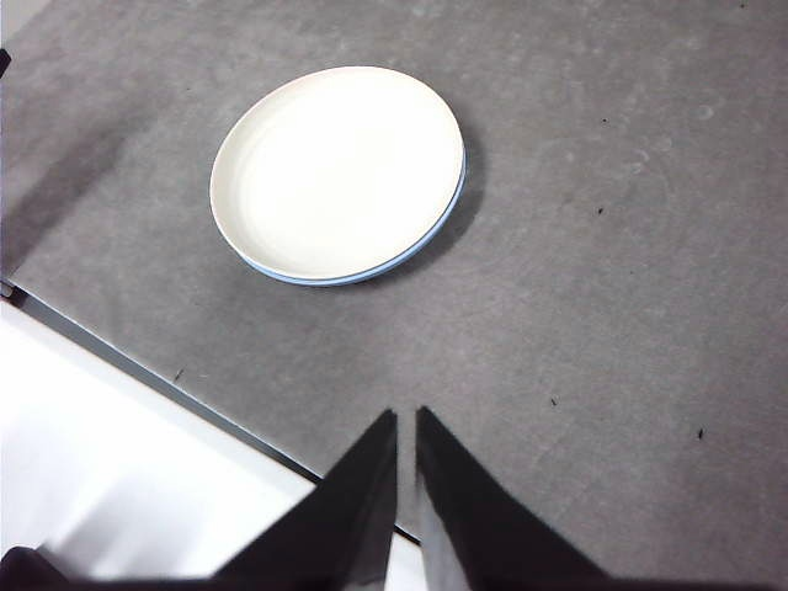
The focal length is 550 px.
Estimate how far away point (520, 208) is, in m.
0.416
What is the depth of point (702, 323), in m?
0.347
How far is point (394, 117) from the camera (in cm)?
46.9
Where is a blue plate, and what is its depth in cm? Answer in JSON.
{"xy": [413, 250], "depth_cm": 39.6}
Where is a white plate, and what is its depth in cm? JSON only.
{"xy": [335, 172], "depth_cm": 46.1}
